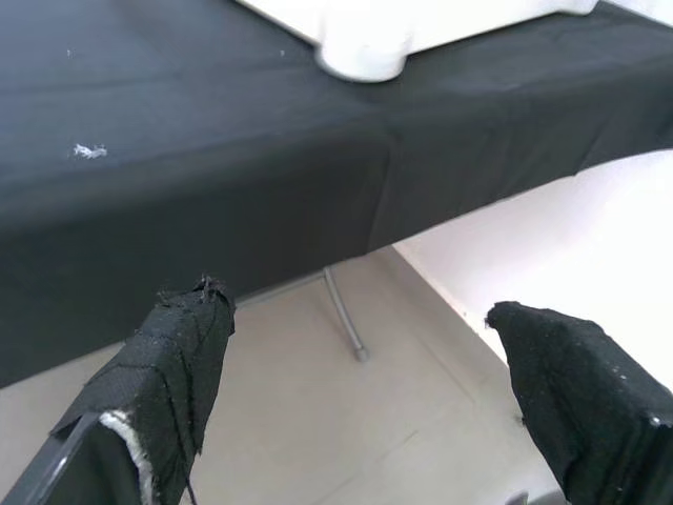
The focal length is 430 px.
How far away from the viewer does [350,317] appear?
93.4cm

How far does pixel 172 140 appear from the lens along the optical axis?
0.22m

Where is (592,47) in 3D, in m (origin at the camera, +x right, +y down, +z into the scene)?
(0.238, -0.192, 0.396)

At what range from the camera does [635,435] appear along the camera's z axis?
0.06 metres

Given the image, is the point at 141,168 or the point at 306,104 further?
the point at 306,104

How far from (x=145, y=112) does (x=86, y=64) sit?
0.06 meters

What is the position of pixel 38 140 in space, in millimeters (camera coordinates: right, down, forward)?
(-146, -54, 205)

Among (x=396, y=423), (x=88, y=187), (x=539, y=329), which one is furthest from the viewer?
(x=396, y=423)

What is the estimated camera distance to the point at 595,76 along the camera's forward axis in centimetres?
35.9

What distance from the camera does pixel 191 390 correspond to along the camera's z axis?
7.4cm

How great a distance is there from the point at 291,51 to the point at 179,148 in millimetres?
129

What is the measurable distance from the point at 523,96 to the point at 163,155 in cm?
25.8

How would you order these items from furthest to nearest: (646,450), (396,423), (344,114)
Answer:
(396,423)
(344,114)
(646,450)

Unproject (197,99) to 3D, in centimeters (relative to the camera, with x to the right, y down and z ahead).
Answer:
(-8.2, -8.8, 24.5)

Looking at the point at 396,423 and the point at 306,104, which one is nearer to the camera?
the point at 306,104

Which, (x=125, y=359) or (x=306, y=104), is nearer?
(x=125, y=359)

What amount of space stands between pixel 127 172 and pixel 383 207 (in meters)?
0.16

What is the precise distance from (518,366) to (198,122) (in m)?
0.20

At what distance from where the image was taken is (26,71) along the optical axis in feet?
0.79

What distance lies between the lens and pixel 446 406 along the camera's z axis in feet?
2.82

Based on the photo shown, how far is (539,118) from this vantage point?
1.090 feet

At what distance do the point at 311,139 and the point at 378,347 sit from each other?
72.4 centimetres

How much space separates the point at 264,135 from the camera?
23.2 cm
